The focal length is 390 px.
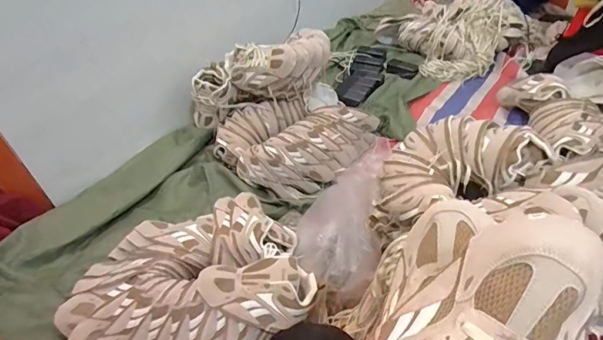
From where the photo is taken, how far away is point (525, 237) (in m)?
0.26

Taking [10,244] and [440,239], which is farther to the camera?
[10,244]

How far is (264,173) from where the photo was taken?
115.3 centimetres

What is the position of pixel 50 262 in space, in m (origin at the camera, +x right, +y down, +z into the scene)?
(-0.669, 0.245, 1.047)

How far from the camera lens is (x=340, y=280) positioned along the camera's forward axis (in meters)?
0.86

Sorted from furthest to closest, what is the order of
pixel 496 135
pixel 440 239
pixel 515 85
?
1. pixel 515 85
2. pixel 496 135
3. pixel 440 239

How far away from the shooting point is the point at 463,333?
268 millimetres

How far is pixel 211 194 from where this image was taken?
121.9cm

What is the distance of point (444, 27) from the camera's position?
5.253 feet

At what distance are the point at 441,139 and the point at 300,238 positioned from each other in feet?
1.31

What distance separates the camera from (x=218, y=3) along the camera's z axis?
1.37m

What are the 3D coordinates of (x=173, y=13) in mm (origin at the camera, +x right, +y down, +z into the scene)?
(-373, -455, 1143)

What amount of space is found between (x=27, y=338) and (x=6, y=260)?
8.73 inches

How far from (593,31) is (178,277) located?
150.6cm

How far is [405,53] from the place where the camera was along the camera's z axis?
66.00 inches

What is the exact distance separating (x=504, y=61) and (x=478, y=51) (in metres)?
0.15

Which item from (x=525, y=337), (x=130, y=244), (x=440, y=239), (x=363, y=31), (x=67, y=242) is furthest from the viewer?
(x=363, y=31)

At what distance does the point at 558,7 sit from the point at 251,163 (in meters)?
1.66

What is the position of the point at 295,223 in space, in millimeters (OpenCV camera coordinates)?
(-15, 142, 1053)

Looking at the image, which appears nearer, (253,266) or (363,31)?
(253,266)

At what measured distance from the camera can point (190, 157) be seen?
1317 millimetres

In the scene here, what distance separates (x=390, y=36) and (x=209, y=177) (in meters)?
1.08

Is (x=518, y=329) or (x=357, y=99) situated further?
(x=357, y=99)
